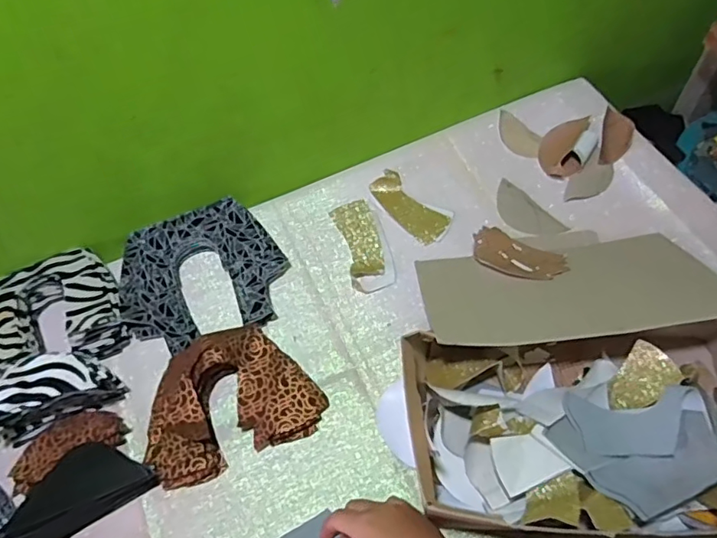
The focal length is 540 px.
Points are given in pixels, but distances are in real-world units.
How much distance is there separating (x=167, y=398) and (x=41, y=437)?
0.145 m

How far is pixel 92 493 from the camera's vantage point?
545mm

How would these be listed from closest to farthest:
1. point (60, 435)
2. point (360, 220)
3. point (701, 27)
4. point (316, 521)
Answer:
point (316, 521), point (60, 435), point (360, 220), point (701, 27)

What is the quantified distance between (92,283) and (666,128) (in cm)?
93.3

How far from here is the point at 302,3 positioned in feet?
1.831

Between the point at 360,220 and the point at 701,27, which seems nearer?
the point at 360,220

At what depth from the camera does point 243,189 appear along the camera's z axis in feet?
2.444

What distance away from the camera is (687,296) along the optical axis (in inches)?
22.84

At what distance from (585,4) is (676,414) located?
557mm

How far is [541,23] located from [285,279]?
0.494 metres

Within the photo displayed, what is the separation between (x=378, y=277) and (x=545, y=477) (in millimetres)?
297

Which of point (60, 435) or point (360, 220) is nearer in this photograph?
point (60, 435)

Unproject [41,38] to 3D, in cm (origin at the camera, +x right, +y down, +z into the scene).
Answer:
(-28.8, -21.0, 48.8)

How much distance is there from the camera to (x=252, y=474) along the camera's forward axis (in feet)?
1.918

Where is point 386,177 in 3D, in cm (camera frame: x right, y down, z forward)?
(3.9, -12.9, 75.4)

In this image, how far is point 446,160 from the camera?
785mm

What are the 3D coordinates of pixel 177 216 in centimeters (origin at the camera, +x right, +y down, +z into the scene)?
(-24.1, -7.1, 72.5)

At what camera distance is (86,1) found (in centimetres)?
47.8

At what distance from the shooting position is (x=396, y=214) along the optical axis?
2.449 feet

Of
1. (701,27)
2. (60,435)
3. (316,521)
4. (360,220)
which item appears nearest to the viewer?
(316,521)

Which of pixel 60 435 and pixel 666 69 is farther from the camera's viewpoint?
pixel 666 69

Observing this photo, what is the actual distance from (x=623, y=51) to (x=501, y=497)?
71.7 centimetres

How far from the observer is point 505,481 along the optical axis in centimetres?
51.7
